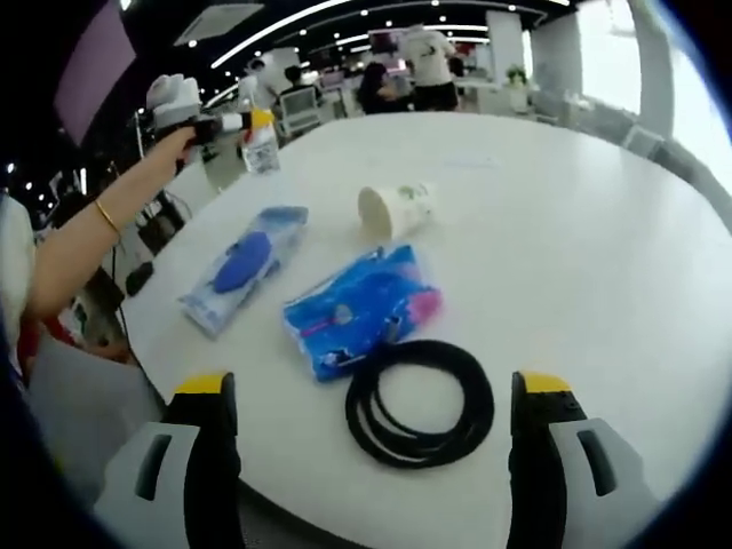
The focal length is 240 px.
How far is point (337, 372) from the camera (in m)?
0.180
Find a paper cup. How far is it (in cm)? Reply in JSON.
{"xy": [390, 211], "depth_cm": 23.9}
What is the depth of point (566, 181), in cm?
33.3
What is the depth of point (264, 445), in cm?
14.6
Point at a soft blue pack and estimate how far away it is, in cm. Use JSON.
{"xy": [263, 251], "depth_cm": 30.6}
